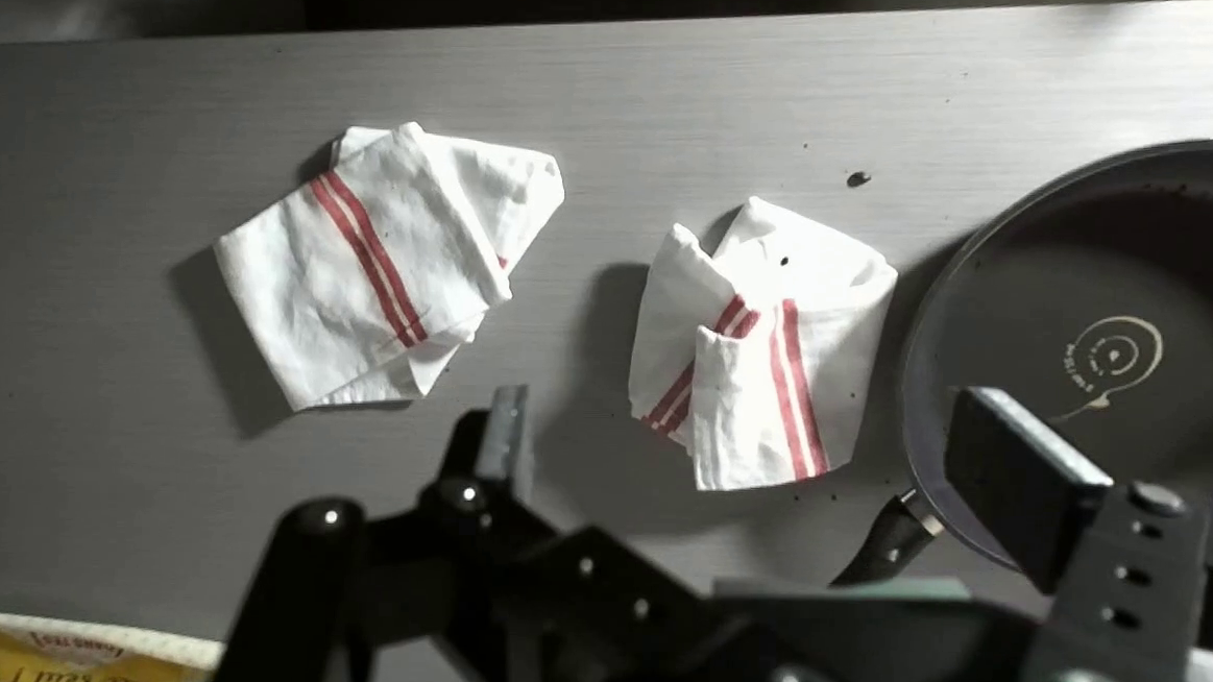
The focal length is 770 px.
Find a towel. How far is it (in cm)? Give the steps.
Pixel: (761, 314)
Endpoints: (719, 489), (788, 211)
Apparent span = √((788 − 719)² + (489 − 211)²) = 286 px
Physical span ≈ 19.8 cm
Depth = focal length × physical span / apparent span = 770 × 19.8 / 286 = 53.3 cm
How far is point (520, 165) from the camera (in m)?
0.530
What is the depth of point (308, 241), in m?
0.576
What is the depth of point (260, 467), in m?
0.663
